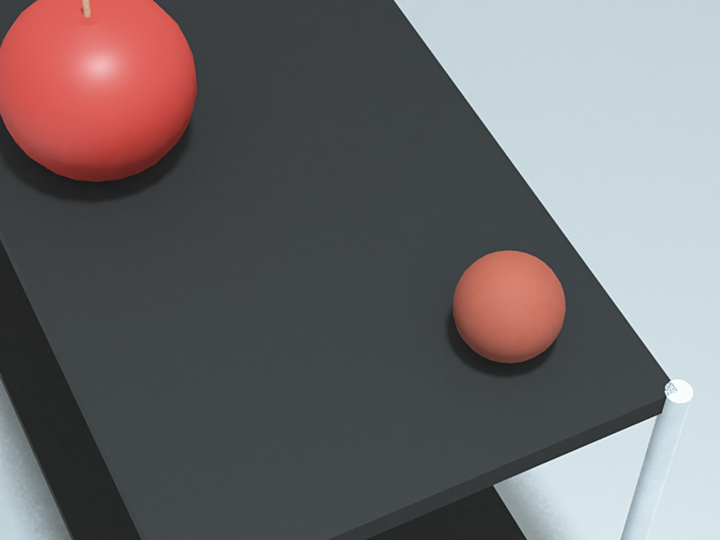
As the crow flies, pixel 40,418 to the ball near 509,306 is 33.9 centimeters.
As the crow flies, pixel 462,358 to pixel 286,406 is 6.6 centimeters.
As the crow flies, pixel 650,181 to pixel 440,365 is 38.9 centimeters.
As the crow flies, pixel 39,354 to pixel 349,261 is 28.2 centimeters.
The range from the camera to the ball near 509,306 is 58.5 centimeters.
Of pixel 349,261 and pixel 40,418, the shallower in depth is pixel 349,261.
By my estimate, pixel 462,358 is 61.5 centimeters from the camera.
The distance between the lens and pixel 440,365 is 61.2 centimeters.
